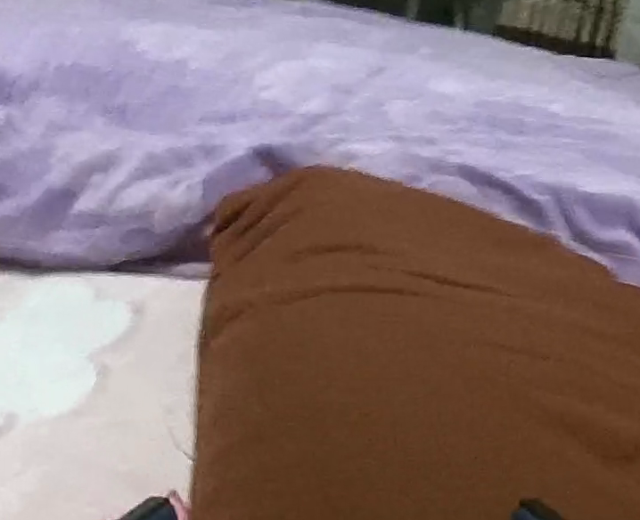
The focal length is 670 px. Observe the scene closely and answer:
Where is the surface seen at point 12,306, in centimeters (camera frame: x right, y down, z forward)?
(-18.9, 2.4, 37.8)

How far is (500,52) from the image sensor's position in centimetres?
157.5

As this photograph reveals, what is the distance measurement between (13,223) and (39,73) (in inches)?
10.25

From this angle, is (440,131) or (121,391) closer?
(121,391)

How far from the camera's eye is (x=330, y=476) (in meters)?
0.189

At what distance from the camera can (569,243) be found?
50.4cm

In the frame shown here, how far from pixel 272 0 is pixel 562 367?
161.5cm

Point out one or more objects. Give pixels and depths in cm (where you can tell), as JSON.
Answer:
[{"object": "rumpled purple duvet", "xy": [157, 123]}, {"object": "brown garment", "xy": [451, 408], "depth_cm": 20.5}]

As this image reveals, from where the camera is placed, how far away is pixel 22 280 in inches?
15.86

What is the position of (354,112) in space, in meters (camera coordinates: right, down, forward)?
(0.032, -0.142, 0.628)

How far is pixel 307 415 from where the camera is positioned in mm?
212

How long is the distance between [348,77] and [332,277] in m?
0.451

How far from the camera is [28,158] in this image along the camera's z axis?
17.32 inches

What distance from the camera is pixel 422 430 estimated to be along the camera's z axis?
0.197 meters

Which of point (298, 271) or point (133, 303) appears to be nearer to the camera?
point (298, 271)

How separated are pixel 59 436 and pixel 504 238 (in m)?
0.238

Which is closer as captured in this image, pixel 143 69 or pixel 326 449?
pixel 326 449

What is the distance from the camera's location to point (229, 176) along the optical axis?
18.36 inches
